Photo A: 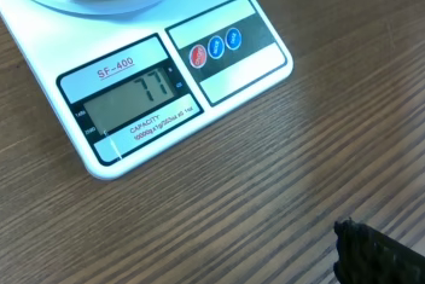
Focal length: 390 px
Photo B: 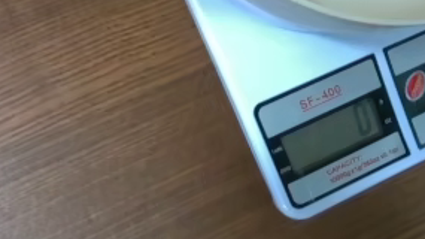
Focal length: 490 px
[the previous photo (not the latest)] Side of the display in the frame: left.
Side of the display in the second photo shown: right.
